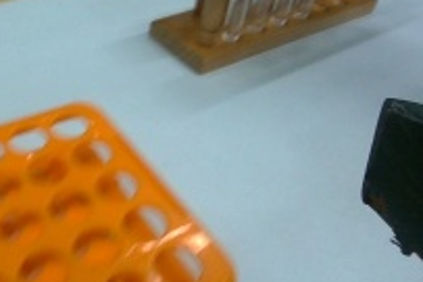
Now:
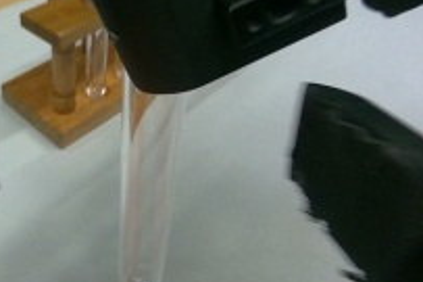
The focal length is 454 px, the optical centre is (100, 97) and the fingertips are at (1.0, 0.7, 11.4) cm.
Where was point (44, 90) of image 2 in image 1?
[188, 29]
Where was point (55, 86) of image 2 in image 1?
[203, 23]
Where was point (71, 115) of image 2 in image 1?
[213, 49]
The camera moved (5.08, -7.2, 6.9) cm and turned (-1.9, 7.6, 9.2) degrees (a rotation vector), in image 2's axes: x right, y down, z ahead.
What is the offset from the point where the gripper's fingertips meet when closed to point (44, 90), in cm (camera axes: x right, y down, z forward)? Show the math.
Same point in image 1: (188, 29)
Lens distortion: small
Corrected for the turn = (188, 29) rotated by (1.9, -7.6, -9.2) degrees = (114, 6)
Shift in y = 6 - 90 = -84 px
Pixels from centre = 6 - 97 = -91 px
Depth = (focal length · move down - pixels from centre · move ahead) / shift = (454 · (-7.2) - (-91) · 6.9) / (-84) = (-3268.8 - (-627.9)) / (-84) = -2640.9 / (-84) = 31.4 cm
Right of the camera = (x - centre x) · depth / focal length = (44 - 100) · 31.4 / 454 = -3.9 cm
Down from the camera = (y - centre y) · depth / focal length = (90 - 97) · 31.4 / 454 = -0.5 cm
From the fingertips = (right, down, depth) - fingertips = (-3.9, -0.5, 31.4) - (1.0, 0.7, 11.4) = (-4.9, -1.2, 20.0) cm
Is that point where the fingertips would close? no
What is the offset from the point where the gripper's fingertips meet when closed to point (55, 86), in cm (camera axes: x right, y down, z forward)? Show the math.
Same point in image 1: (203, 23)
Lens distortion: small
Corrected for the turn = (203, 23) rotated by (1.9, -7.6, -9.2) degrees = (128, -2)
Shift in y = -2 - 86 = -88 px
Pixels from centre = -2 - 97 = -99 px
Depth = (focal length · move down - pixels from centre · move ahead) / shift = (454 · (-7.2) - (-99) · 6.9) / (-88) = (-3268.8 - (-683.1)) / (-88) = -2585.7 / (-88) = 29.4 cm
Right of the camera = (x - centre x) · depth / focal length = (55 - 100) · 29.4 / 454 = -2.9 cm
Down from the camera = (y - centre y) · depth / focal length = (86 - 97) · 29.4 / 454 = -0.7 cm
From the fingertips = (right, down, depth) - fingertips = (-2.9, -0.7, 29.4) - (1.0, 0.7, 11.4) = (-3.9, -1.4, 18.0) cm
Is that point where the fingertips would close? no
